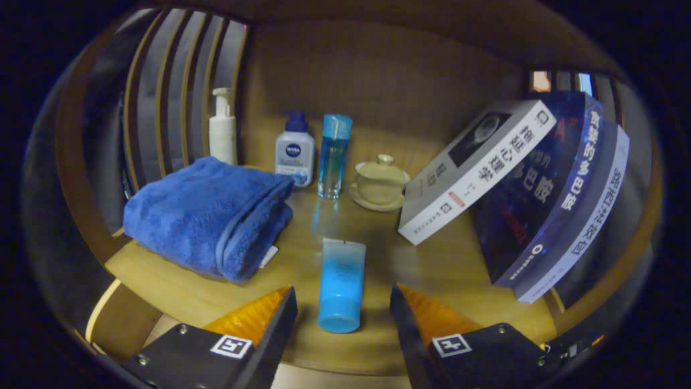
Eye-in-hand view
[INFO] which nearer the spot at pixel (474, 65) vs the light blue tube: the light blue tube
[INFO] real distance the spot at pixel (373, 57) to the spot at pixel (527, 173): 30 cm
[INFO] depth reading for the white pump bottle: 29 cm
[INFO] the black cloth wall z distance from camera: no black cloth wall visible
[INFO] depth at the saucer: 31 cm
